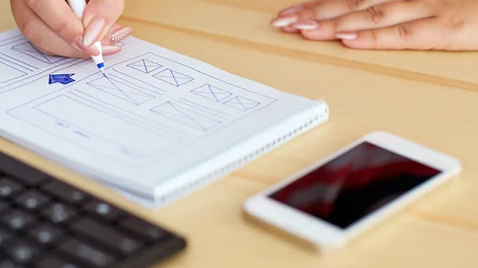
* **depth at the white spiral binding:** 75.3 centimeters
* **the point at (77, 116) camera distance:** 78.9 centimeters
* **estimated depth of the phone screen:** 71.1 centimeters
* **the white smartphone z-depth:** 70.6 centimeters
